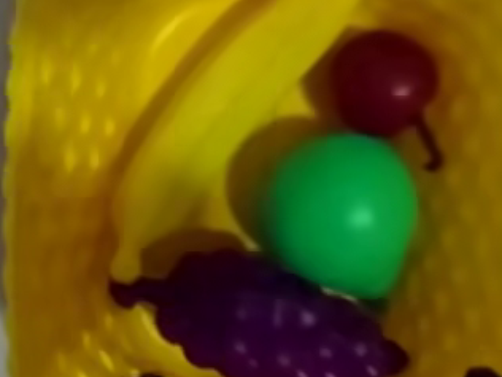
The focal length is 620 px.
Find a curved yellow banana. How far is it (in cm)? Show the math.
Pixel: (274, 40)
Edges: (180, 78), (247, 134)
Size in pixels = sqrt((247 - 180)^2 + (134 - 78)^2) = 87 px
True size: about 3.8 cm
Depth = focal length * true size / size in pixels = 620 * 3.8 / 87 = 27.1 cm
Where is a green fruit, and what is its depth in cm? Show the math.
Pixel: (340, 198)
Edges: (316, 282), (366, 138)
Size in pixels = sqrt((366 - 316)^2 + (282 - 138)^2) = 152 px
True size: about 6.2 cm
Depth = focal length * true size / size in pixels = 620 * 6.2 / 152 = 25.3 cm
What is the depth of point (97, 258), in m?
0.249
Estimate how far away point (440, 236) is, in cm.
25.9
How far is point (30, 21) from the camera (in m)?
0.174
